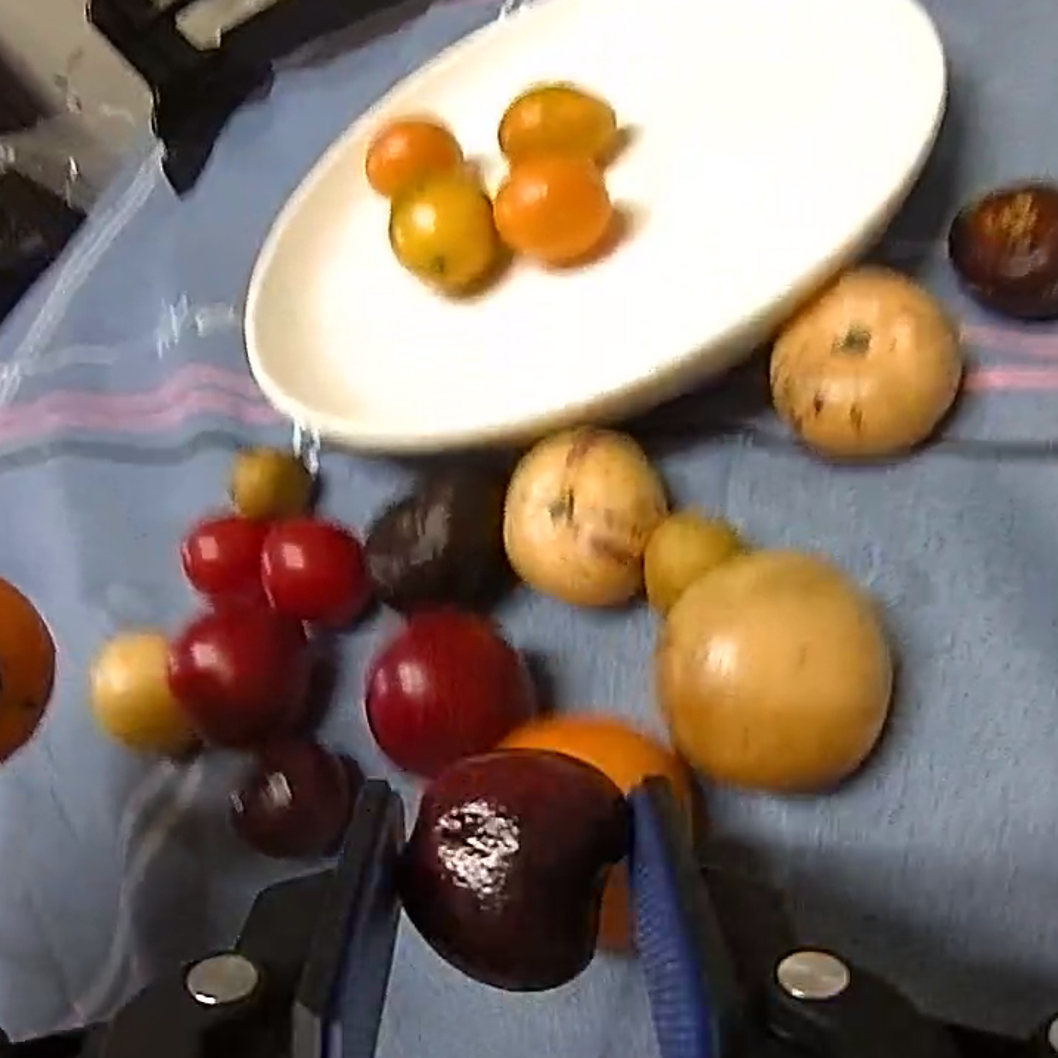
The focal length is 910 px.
the dark red fruit near x=509, y=866 aperture needed:
2.5 cm
farther of the dark red fruit near x=509, y=866 and the large tan fruit near x=773, y=670:
the large tan fruit
the large tan fruit near x=773, y=670 width, estimated:
4.5 cm
est. distance the dark red fruit near x=509, y=866 to the large tan fruit near x=773, y=670:
7.1 cm
